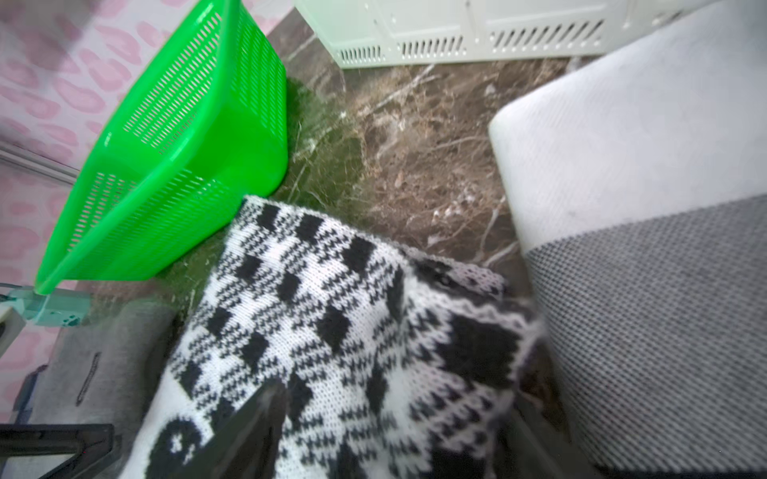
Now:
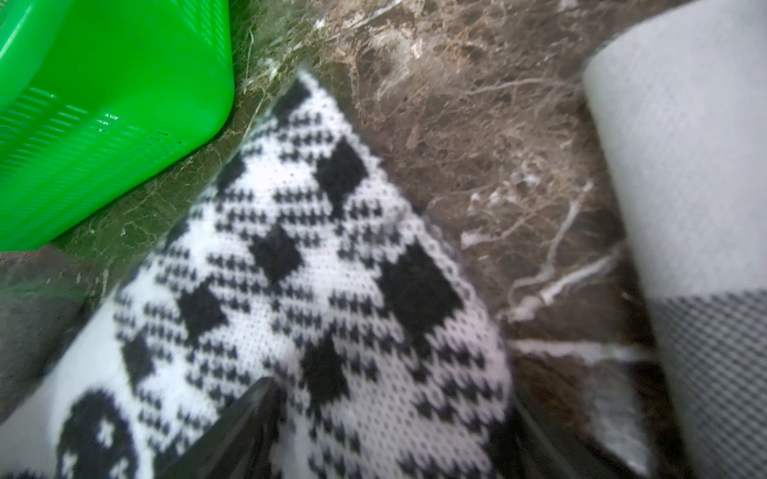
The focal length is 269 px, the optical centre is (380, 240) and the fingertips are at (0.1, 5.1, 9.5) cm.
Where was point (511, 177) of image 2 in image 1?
[458, 198]
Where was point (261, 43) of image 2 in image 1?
[306, 129]
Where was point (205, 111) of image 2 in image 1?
[270, 175]
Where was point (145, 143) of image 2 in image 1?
[231, 197]
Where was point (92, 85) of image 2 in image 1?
[211, 163]
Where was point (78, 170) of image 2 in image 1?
[186, 220]
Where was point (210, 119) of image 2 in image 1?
[272, 179]
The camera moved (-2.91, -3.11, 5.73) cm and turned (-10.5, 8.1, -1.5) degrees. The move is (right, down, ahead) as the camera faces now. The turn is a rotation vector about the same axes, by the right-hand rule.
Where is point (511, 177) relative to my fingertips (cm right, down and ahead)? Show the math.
Match in image 1: (458, 198)
Lens distortion: small
Corrected for the turn = (458, 198) rotated by (10.5, -8.1, 1.5) degrees = (422, 149)
Shift in x = 422 - 511 = -89 px
Pixels from centre = 422 - 380 = 42 px
Depth = (focal length * move right - pixels from centre * move ahead) / shift = (269 * (-2.91) - 42 * 5.73) / (-89) = (-782.79 - 240.66) / (-89) = -1023.45 / (-89) = 11.5 cm
Right of the camera ≈ 5.6 cm
Down from the camera ≈ -2.5 cm
Offset = (right, down, depth) - fingertips = (5.6, -2.5, 11.5) - (0.1, 5.1, 9.5) = (5.5, -7.6, 2.0) cm
Would closing now pinch that exact spot? no
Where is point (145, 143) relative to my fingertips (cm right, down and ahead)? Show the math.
Match in image 1: (231, 197)
Lens distortion: small
Corrected for the turn = (231, 197) rotated by (10.5, -8.1, 1.5) degrees = (169, 132)
Shift in x = 169 - 145 = 24 px
Pixels from centre = 169 - 380 = -211 px
Depth = (focal length * move right - pixels from centre * move ahead) / shift = (269 * (-2.91) - (-211) * 5.73) / 24 = (-782.79 - (-1209.03)) / 24 = 426.24 / 24 = 17.8 cm
Right of the camera ≈ -15.6 cm
Down from the camera ≈ -6.0 cm
Offset = (right, down, depth) - fingertips = (-15.6, -6.0, 17.8) - (0.1, 5.1, 9.5) = (-15.7, -11.1, 8.3) cm
Would closing now pinch that exact spot? no
